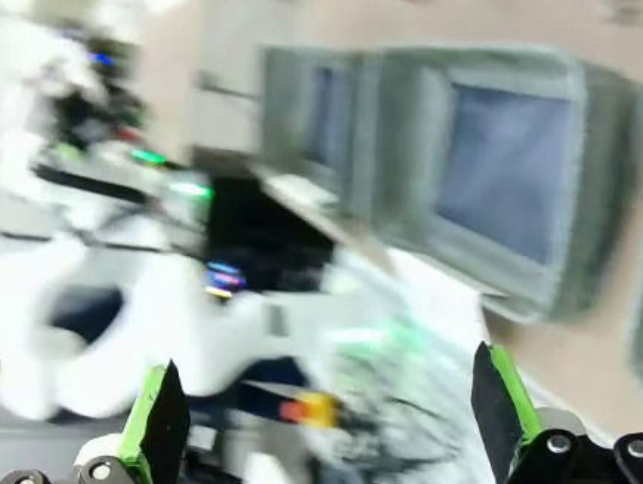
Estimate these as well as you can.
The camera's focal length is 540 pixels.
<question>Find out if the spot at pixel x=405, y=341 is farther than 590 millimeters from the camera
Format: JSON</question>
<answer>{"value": true}</answer>
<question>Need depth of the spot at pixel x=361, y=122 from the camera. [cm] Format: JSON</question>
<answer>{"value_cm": 66.0}</answer>
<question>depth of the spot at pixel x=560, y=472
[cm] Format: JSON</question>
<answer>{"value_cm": 9.8}</answer>
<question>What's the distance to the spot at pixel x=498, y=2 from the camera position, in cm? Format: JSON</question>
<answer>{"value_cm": 56.2}</answer>
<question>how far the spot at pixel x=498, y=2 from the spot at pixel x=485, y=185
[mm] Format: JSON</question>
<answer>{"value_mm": 217}</answer>
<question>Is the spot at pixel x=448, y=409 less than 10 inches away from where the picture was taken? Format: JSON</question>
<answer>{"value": false}</answer>
